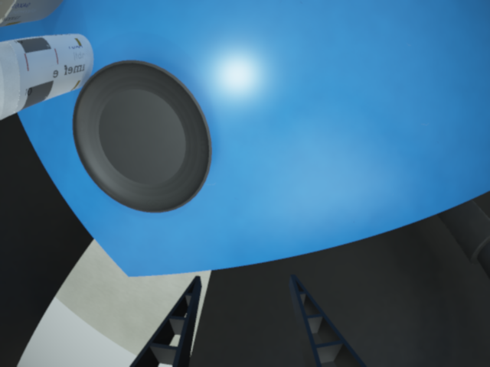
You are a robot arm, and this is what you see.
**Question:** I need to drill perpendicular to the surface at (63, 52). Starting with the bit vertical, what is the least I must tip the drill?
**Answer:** roughly 90°

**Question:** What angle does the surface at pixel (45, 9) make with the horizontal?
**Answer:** roughly 86°

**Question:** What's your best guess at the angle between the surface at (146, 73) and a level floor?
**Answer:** roughly 26°

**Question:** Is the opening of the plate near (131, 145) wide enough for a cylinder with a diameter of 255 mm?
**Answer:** no

